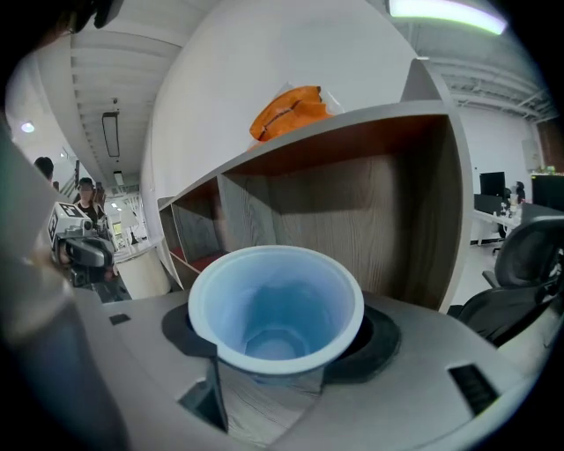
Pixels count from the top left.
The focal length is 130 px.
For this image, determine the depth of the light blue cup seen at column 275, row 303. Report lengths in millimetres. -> About 106 mm from the camera.
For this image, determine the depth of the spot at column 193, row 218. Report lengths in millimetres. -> About 404 mm from the camera.
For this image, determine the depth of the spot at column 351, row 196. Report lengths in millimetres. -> About 210 mm from the camera.
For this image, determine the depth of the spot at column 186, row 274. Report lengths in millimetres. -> About 594 mm from the camera.
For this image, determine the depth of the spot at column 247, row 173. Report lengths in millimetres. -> About 206 mm from the camera.
